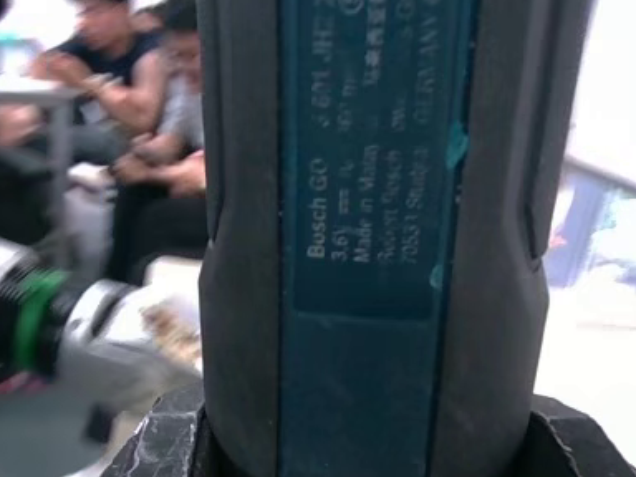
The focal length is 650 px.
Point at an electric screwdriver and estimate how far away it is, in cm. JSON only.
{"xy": [390, 73], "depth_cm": 5.6}
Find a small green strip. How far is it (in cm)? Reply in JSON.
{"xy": [40, 285], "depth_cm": 31.7}
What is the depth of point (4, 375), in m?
0.316
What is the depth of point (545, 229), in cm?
6.3
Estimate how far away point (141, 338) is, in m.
0.311
